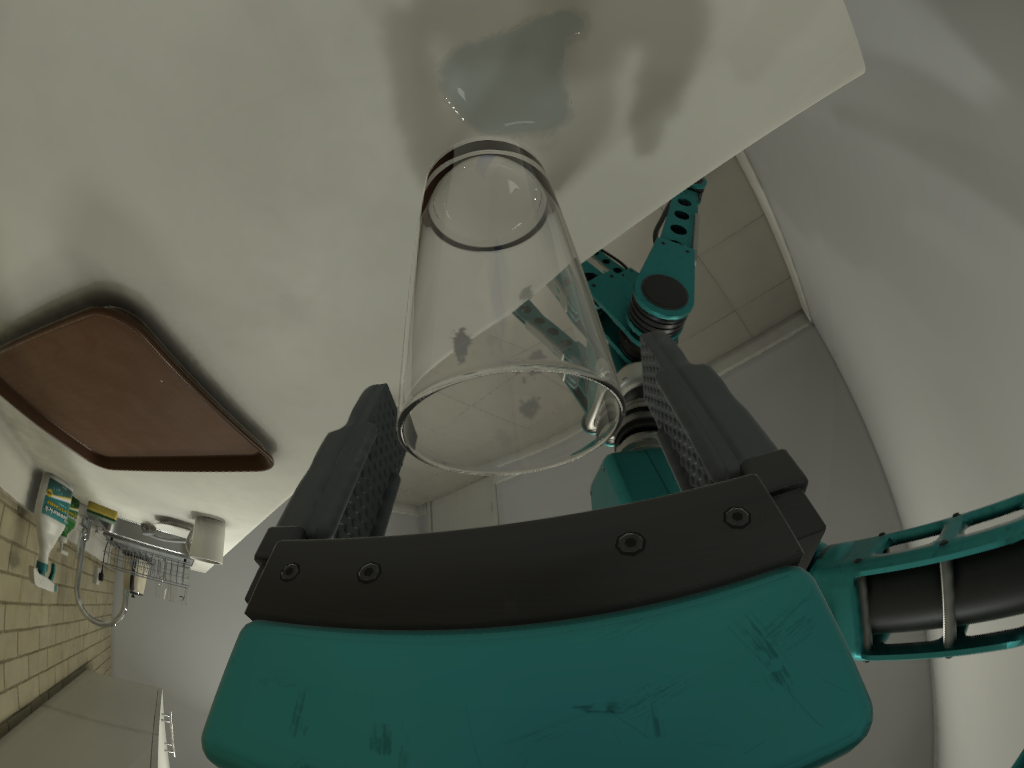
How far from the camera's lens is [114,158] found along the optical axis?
5.05 inches

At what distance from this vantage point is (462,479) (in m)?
3.082

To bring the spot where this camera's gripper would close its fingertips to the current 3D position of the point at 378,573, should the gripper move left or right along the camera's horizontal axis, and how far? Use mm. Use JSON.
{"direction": "left", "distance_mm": 24}

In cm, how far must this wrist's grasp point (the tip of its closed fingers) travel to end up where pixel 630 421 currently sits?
44.2

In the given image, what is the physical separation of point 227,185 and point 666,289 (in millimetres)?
483

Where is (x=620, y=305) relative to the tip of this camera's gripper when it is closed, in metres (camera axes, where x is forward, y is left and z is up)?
(0.420, -0.155, 0.116)

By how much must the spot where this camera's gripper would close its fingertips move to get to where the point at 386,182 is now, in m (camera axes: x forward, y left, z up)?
(0.038, 0.068, 0.109)

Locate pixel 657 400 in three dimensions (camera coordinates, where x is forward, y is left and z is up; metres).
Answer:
(0.131, -0.049, -0.005)

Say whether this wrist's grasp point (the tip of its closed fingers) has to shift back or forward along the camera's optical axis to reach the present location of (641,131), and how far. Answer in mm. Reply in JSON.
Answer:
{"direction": "forward", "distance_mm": 24}

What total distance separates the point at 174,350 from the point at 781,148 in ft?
3.360

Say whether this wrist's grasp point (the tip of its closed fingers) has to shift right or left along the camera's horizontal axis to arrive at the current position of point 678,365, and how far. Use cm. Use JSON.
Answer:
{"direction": "right", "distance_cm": 4.8}

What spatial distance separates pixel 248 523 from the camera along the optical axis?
728mm

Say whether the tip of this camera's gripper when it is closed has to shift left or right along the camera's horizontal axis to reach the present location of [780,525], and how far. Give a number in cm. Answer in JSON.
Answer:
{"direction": "right", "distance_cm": 4.0}

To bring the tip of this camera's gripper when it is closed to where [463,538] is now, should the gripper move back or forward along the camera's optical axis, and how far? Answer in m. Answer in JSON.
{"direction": "back", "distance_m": 0.088}

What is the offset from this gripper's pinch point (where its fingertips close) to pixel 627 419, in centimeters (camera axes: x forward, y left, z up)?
(41.3, -16.2, -4.8)

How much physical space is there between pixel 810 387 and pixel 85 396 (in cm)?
230.8

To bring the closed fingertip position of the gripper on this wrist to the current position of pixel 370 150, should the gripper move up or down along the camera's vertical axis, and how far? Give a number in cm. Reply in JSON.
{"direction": "up", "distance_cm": 11.9}

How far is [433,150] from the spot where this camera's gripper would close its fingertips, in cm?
12.9

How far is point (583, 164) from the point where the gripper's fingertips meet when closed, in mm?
131

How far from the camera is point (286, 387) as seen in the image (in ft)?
1.099
